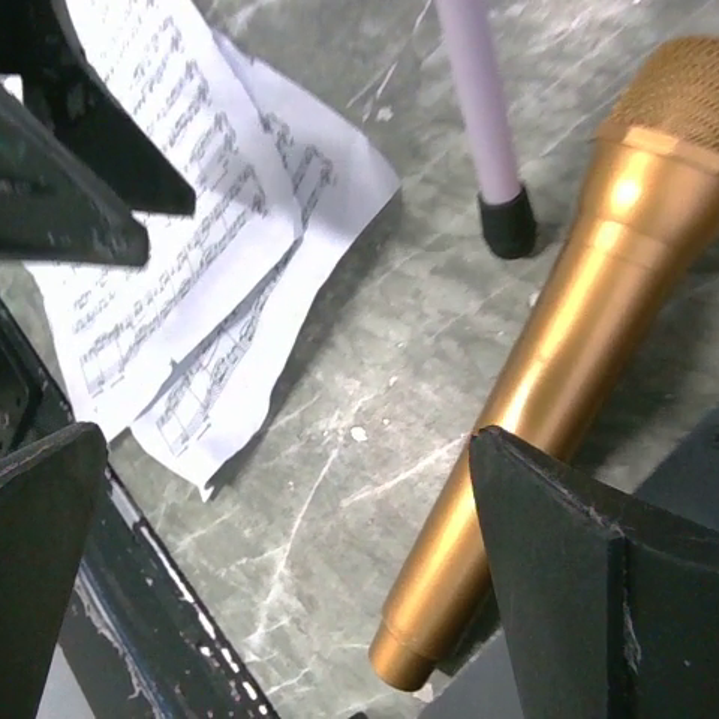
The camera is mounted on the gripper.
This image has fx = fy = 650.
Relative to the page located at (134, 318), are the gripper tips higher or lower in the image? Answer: Lower
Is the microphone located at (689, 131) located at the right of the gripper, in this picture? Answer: Yes
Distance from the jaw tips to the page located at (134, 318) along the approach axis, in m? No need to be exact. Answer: 0.19 metres
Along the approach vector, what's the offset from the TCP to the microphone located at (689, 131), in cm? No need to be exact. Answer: 8 centimetres
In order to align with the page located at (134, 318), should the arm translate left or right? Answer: Left
